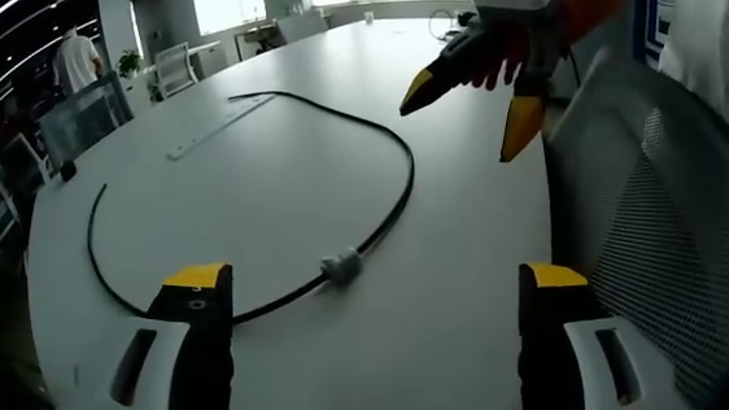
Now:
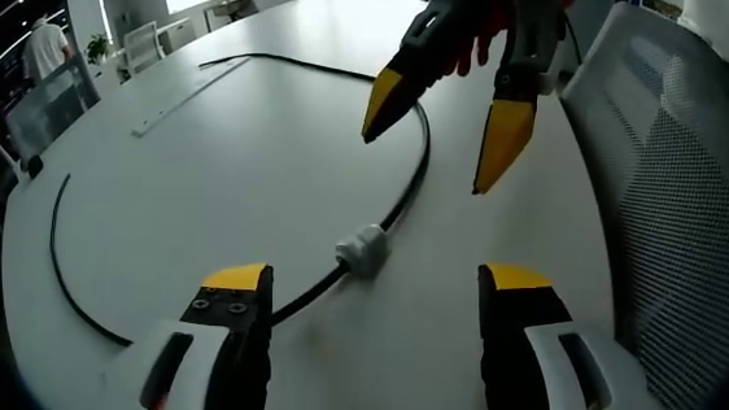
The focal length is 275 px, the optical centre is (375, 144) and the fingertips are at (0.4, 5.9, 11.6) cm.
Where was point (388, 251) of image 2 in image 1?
[360, 268]
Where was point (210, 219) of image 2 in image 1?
[235, 235]
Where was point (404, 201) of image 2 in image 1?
[381, 229]
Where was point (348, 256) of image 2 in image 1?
[328, 267]
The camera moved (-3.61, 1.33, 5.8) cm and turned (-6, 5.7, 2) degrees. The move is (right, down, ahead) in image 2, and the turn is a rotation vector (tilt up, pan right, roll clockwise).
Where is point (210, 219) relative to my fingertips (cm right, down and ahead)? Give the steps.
Match in image 1: (235, 235)
Lens distortion: too large to triangulate
Depth by eye ~ 19.0 cm
Right of the camera ~ -13.5 cm
Down from the camera ~ 6.2 cm
From the fingertips = (right, down, depth) - fingertips = (-13.5, 6.2, 19.0) - (0.4, 5.9, 11.6) = (-13.9, 0.3, 7.4) cm
Would closing now pinch that exact spot? no
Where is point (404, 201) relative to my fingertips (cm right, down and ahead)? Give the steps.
Match in image 1: (381, 229)
Lens distortion: small
With the camera's turn undone = (381, 229) rotated by (6, -5.7, -2) degrees = (356, 199)
Disparity in x = 356 - 404 = -48 px
Pixels from centre = 356 - 375 = -19 px
Depth = (focal length * move right - pixels from centre * move ahead) / disparity = (275 * (-3.61) - (-19) * 5.8) / (-48) = (-992.75 - (-110.2)) / (-48) = -882.55 / (-48) = 18.4 cm
Right of the camera = (x - centre x) * depth / focal length = (404 - 375) * 18.4 / 275 = 1.9 cm
Down from the camera = (y - centre y) * depth / focal length = (201 - 144) * 18.4 / 275 = 3.8 cm
From the fingertips = (right, down, depth) - fingertips = (1.9, 3.8, 18.4) - (0.4, 5.9, 11.6) = (1.5, -2.1, 6.8) cm
Would closing now pinch that exact spot? no
